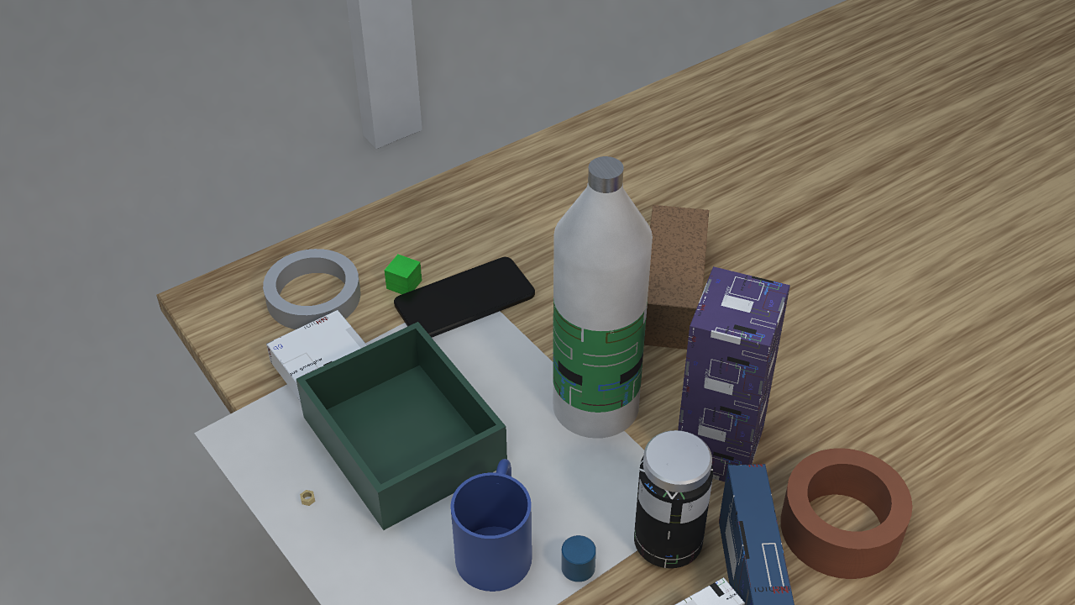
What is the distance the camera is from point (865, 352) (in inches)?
54.59

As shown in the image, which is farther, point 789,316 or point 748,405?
point 789,316

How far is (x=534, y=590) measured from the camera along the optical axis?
46.55 inches

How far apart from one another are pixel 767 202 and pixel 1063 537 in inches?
20.61

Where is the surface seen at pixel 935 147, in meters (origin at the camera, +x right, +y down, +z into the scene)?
(0.494, -0.192, 1.628)

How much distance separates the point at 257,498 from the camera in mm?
1255

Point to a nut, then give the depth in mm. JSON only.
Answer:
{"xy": [307, 494], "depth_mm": 1254}

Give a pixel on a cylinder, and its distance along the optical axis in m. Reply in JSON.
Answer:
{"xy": [578, 558], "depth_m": 1.170}

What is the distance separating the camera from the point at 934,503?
1249 millimetres

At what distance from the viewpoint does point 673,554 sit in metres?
1.175

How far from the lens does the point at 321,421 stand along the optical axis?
1265 mm

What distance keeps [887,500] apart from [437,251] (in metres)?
0.577

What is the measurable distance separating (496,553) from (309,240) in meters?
0.524

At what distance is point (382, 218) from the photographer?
1.540 meters

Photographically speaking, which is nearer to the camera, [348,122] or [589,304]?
[589,304]

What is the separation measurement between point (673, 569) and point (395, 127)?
162.8 centimetres

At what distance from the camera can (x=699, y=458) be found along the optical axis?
1.123m

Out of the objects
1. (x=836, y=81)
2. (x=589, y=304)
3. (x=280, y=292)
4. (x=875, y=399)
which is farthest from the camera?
(x=836, y=81)

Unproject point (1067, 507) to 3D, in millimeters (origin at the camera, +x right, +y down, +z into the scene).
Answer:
(504, 194, 1246)
